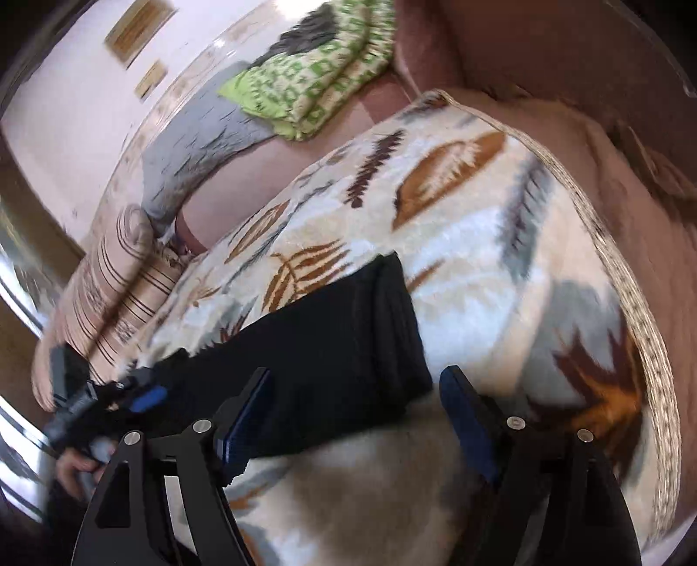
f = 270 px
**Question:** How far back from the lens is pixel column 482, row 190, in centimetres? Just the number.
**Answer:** 18.4

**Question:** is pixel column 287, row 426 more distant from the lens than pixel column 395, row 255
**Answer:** Nope

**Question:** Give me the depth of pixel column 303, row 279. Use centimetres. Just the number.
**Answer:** 23.5

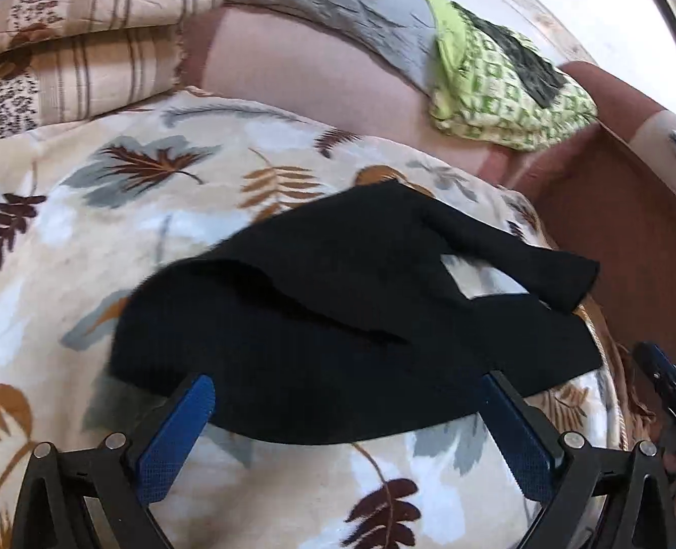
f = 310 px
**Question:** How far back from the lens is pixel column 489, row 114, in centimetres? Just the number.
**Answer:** 47.8

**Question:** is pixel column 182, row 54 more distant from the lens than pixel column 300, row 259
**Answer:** Yep

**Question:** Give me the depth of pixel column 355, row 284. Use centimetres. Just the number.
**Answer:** 21.3

